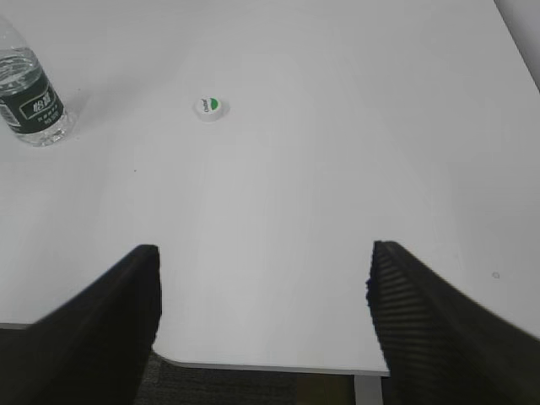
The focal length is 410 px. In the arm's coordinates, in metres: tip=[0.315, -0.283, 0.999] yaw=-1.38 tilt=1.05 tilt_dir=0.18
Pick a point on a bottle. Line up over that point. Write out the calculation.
Bottle: pixel (32, 110)
Where the gripper would land: (260, 403)
Gap right in the picture: about -0.220 m
Gap up in the picture: about 0.251 m
Picture right, in the arm's axes = (cos(yaw), sin(yaw)) = (cos(-1.38), sin(-1.38)) = (0.190, -0.982)
Picture up, in the arm's axes = (-sin(yaw), cos(yaw)) = (0.982, 0.190)
Move = gap right * picture right + gap up * picture up = -0.220 * (0.190, -0.982) + 0.251 * (0.982, 0.190) = (0.205, 0.264) m
Target = tip + move = (0.315, -0.283) + (0.205, 0.264) = (0.520, -0.019) m
Distance to move = sqrt(0.205^2 + 0.264^2) = 0.334 m
Lined up already (within 0.02 m)? 0.334 >= 0.02, so no
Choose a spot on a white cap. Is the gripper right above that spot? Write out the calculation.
White cap: pixel (208, 109)
Where the gripper would land: (260, 403)
Gap right in the picture: about -0.057 m
Gap up in the picture: about 0.296 m
Picture right, in the arm's axes = (cos(yaw), sin(yaw)) = (cos(-1.38), sin(-1.38)) = (0.190, -0.982)
Picture up, in the arm's axes = (-sin(yaw), cos(yaw)) = (0.982, 0.190)
Move = gap right * picture right + gap up * picture up = -0.057 * (0.190, -0.982) + 0.296 * (0.982, 0.190) = (0.280, 0.112) m
Target = tip + move = (0.315, -0.283) + (0.280, 0.112) = (0.595, -0.171) m
Distance to move = sqrt(0.280^2 + 0.112^2) = 0.302 m
Lined up (within 0.02 m)? 0.302 >= 0.02, so no
